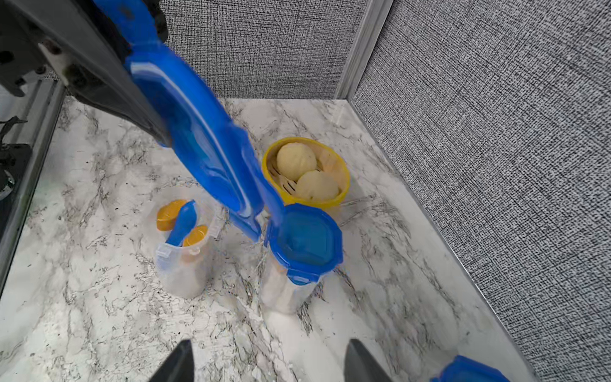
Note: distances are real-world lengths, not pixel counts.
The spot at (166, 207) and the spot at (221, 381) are 8 inches apart.
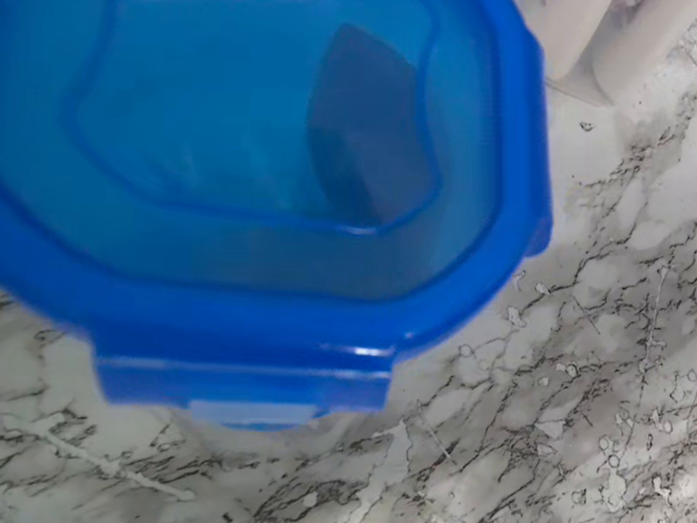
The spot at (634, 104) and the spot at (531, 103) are 9 inches apart.
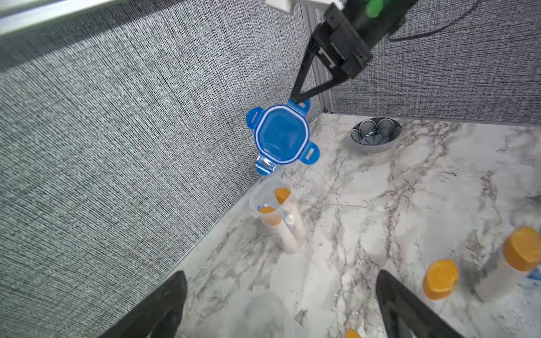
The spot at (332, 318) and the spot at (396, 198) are 10 inches apart.
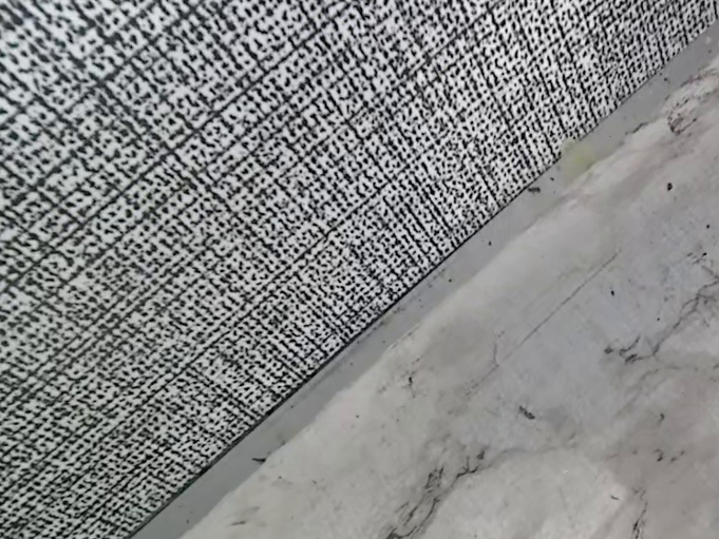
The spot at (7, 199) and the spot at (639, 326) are 8 inches apart.
